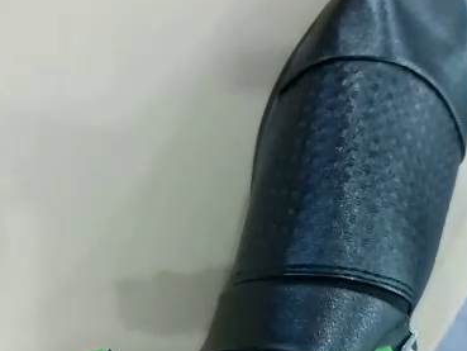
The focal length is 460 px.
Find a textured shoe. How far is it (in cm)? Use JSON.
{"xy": [361, 147], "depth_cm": 14.6}
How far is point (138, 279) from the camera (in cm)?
21.2
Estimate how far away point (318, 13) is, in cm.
17.9
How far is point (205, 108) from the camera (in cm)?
18.9
